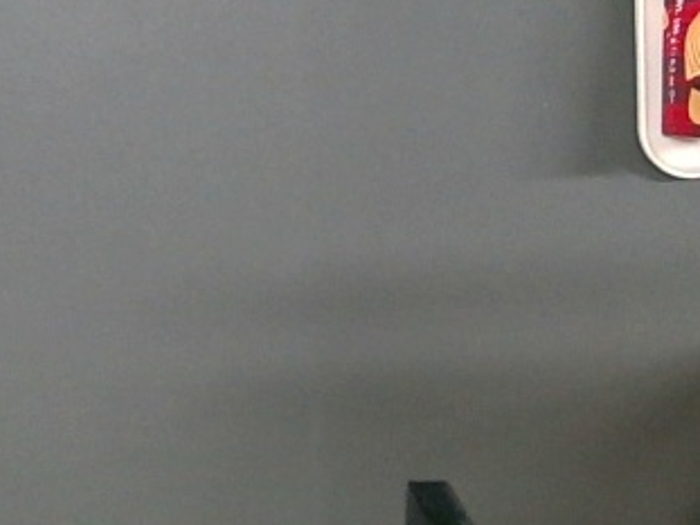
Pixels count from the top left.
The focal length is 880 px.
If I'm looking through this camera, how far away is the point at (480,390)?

Somewhere near 0.619 meters.

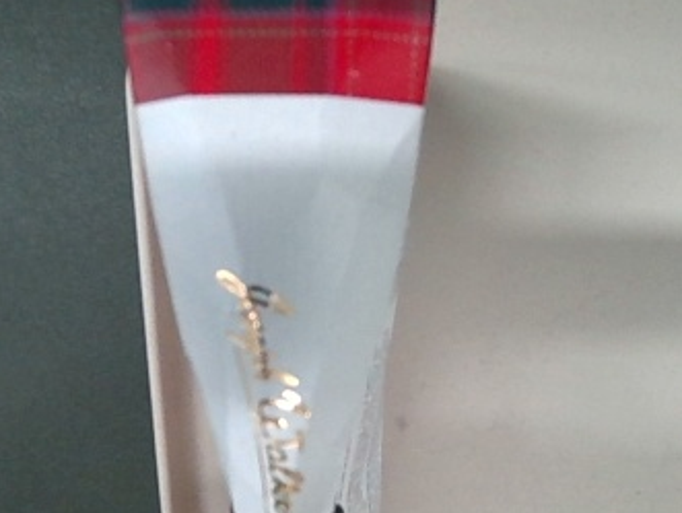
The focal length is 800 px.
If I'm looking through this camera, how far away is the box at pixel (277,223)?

Somewhere near 0.116 meters.

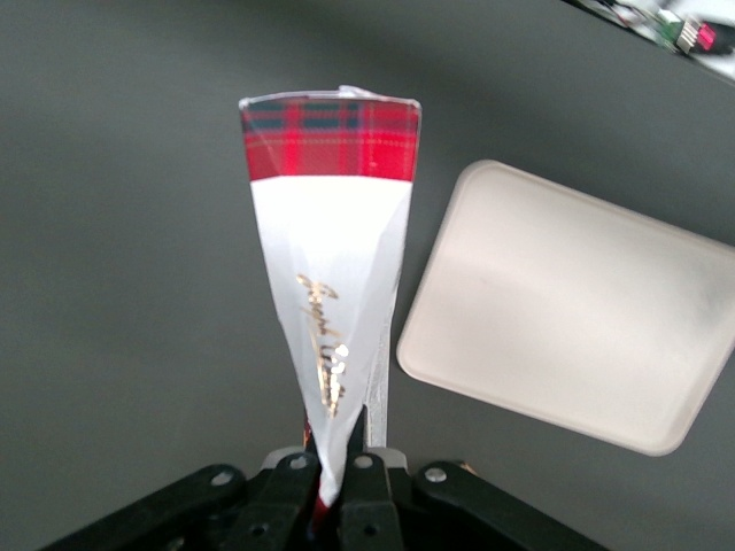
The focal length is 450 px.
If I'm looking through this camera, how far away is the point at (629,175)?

Somewhere near 0.495 meters.

